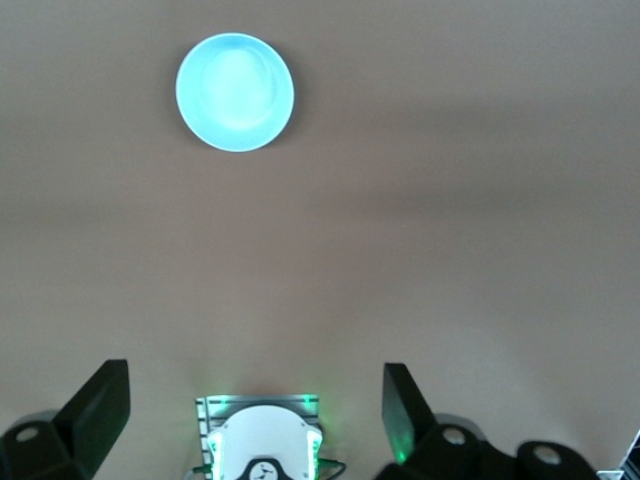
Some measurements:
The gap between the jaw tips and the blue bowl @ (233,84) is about 38.1 centimeters.
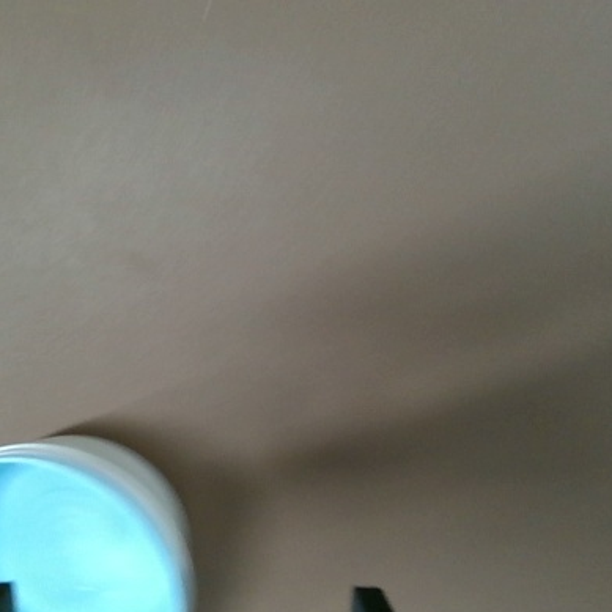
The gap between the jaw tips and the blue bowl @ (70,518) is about 13.4 centimeters.
